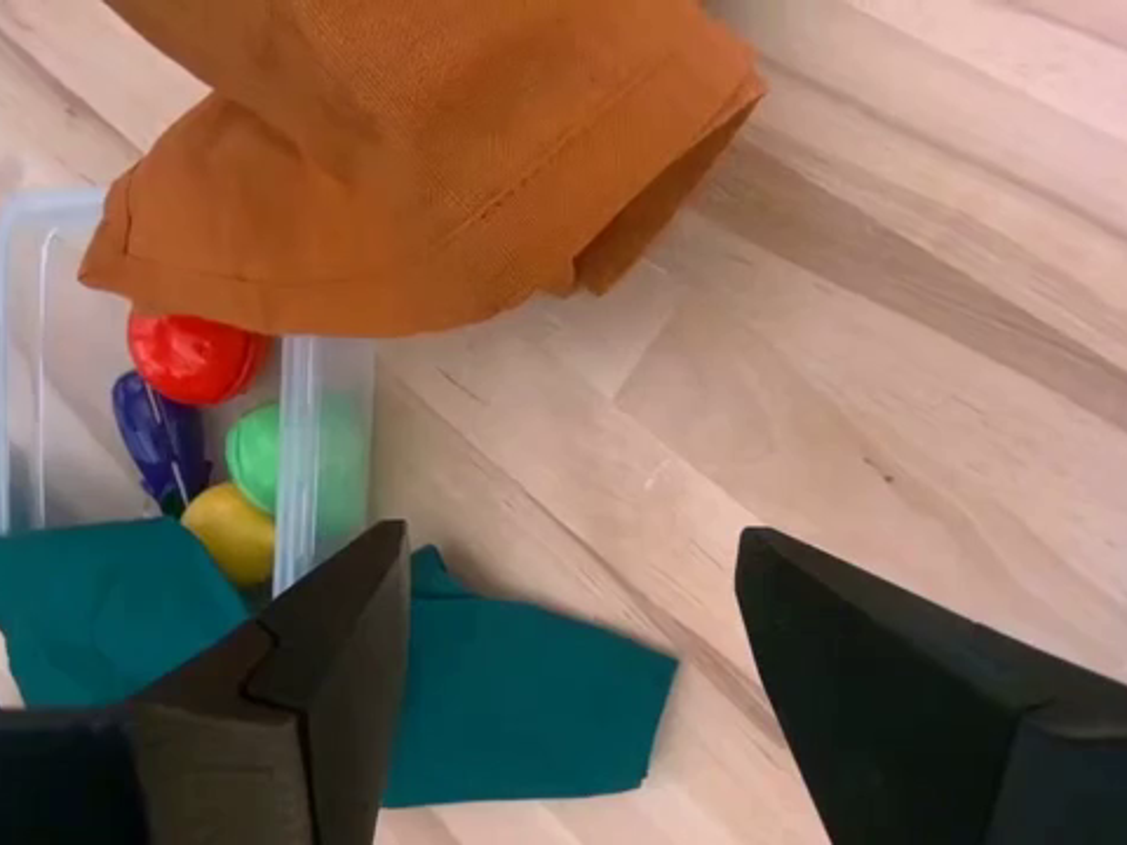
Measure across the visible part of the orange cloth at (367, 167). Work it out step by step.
Real span ≈ 19.2 cm
Endpoints: (135, 167), (707, 167)
Apparent span = 707 - 135 = 572 px
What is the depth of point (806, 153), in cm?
23.5
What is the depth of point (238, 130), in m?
0.244
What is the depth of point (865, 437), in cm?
23.3
